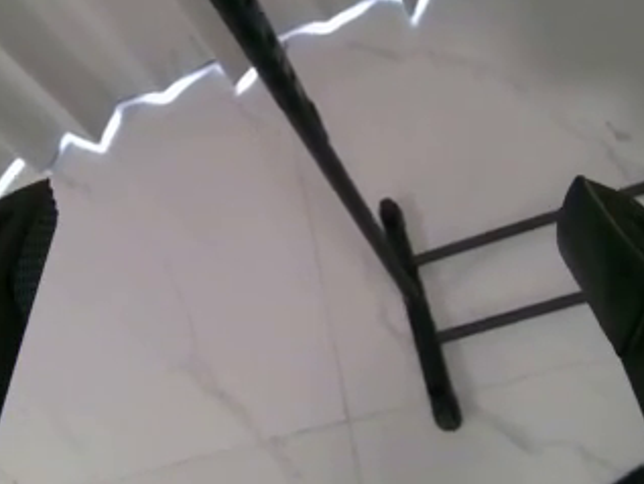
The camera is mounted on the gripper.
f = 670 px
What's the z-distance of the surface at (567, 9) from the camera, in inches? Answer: 52.5 inches
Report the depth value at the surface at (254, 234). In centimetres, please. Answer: 133.1 centimetres
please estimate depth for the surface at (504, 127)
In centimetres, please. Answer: 125.5 centimetres
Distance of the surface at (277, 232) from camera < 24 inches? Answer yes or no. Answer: No
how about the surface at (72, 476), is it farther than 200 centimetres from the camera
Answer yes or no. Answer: No
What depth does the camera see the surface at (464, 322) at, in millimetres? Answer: 1108 millimetres
